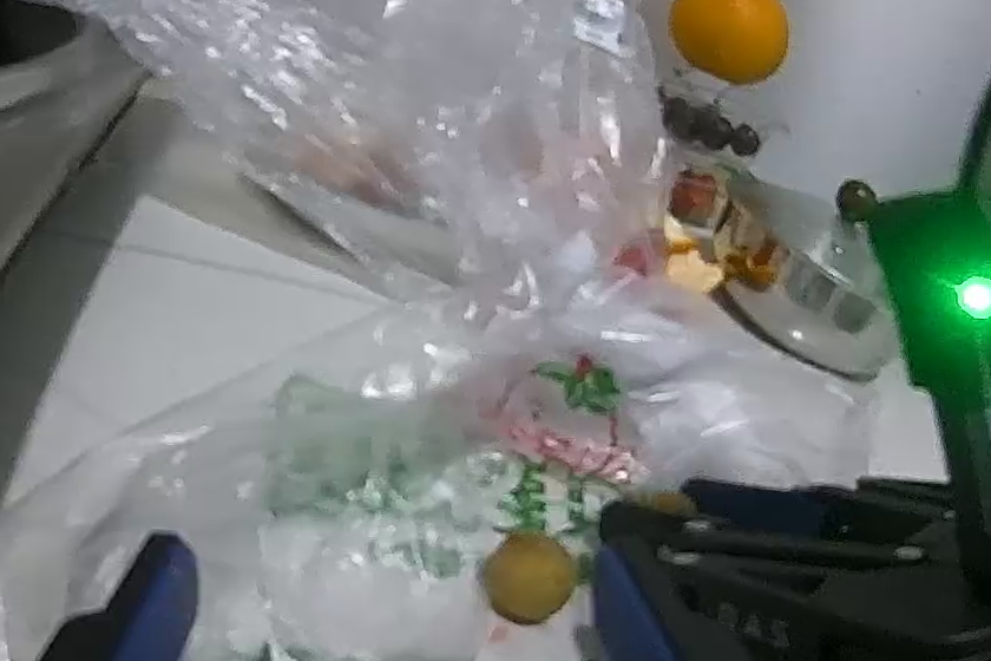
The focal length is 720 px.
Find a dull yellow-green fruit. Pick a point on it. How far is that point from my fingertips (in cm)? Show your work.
Where the fingertips would meet: pixel (386, 555), depth ≈ 13.1 cm
Dull yellow-green fruit: pixel (527, 576), depth ≈ 19.3 cm
Ahead = object depth - fingertip depth = 19.3 - 13.1 = 6.2 cm
Right of the fingertips ≈ 3.9 cm
Down from the fingertips ≈ 2.3 cm
Total distance = sqrt(ahead^2 + right^2 + down^2) = sqrt(6.2^2 + 3.9^2 + 2.3^2) = 7.7 cm
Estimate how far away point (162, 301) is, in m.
0.286
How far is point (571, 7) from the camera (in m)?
0.288
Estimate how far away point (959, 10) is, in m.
0.554
